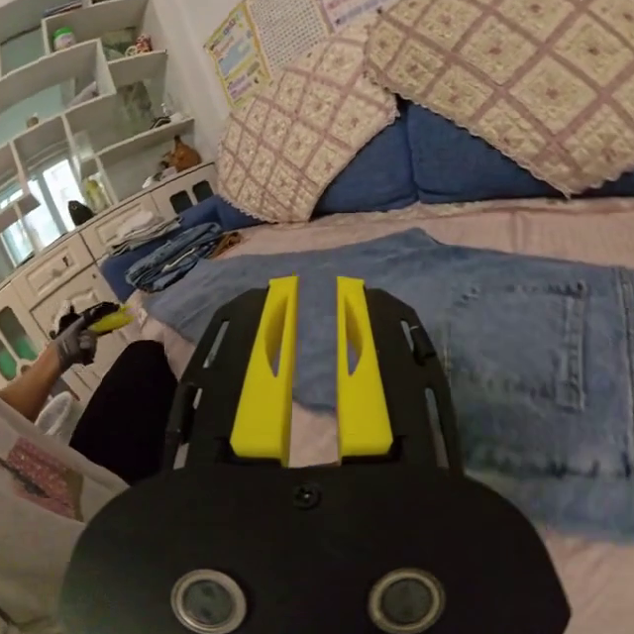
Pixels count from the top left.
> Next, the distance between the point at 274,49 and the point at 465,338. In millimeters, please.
Looks like 2148 millimeters.
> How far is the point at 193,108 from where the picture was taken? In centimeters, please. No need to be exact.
Close to 197 centimeters.
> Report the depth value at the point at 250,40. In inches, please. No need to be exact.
It's about 54 inches away.
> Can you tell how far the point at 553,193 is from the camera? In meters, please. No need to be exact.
The depth is 0.53 meters.
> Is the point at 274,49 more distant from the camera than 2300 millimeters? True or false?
False.
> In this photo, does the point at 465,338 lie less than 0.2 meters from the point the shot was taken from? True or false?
False.
